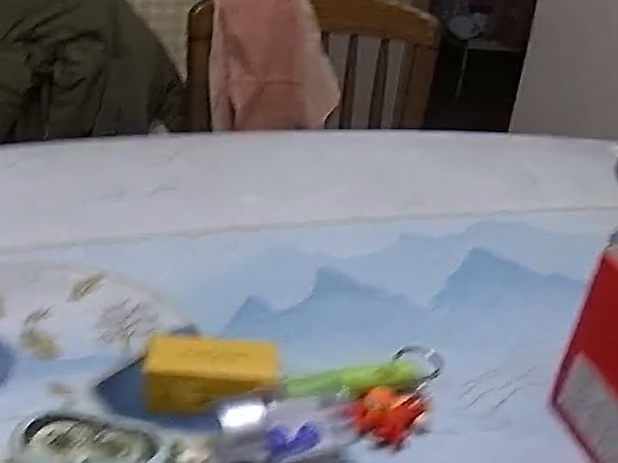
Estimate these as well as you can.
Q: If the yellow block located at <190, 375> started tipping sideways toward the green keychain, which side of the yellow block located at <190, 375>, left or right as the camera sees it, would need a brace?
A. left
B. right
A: B. right
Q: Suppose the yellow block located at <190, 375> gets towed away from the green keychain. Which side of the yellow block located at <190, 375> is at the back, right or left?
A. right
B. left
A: A. right
